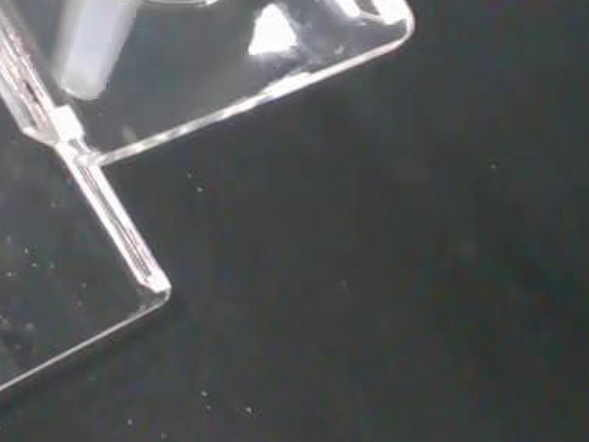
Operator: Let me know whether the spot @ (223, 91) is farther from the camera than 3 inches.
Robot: Yep.
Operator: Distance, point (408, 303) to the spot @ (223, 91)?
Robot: 9.2 inches.
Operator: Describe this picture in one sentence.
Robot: An open clear plastic case with a whitish, round-ended item in its upper part lies partly in view at the left and top of a dark surface dotted with small pale specks.
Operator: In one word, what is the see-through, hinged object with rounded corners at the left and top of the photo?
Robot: Case
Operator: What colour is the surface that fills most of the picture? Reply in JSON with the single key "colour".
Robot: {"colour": "black"}
